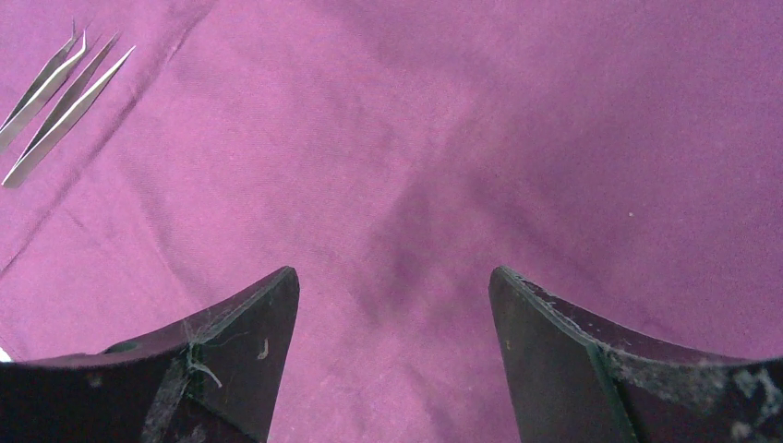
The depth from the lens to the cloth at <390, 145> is 0.227m.
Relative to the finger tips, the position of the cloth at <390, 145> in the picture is higher.
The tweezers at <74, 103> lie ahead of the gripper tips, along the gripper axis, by 0.152m.
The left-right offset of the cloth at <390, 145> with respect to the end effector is 0.002m left.
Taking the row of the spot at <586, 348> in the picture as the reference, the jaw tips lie above it.
